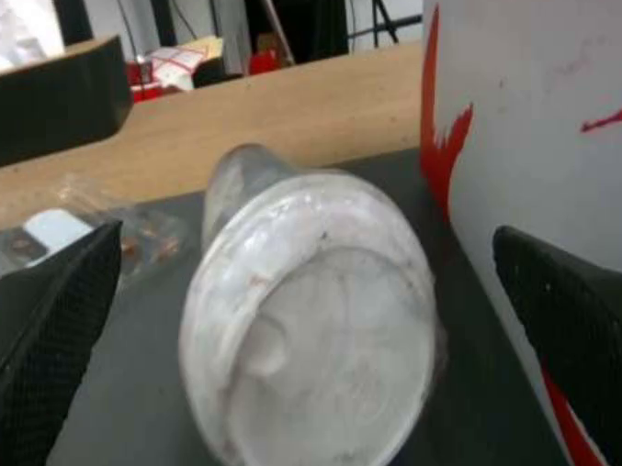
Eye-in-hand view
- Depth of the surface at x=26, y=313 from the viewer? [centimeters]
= 7.9
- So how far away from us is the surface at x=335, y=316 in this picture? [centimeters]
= 13.8
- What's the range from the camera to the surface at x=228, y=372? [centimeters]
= 13.2
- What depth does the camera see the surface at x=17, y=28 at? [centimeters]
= 49.1
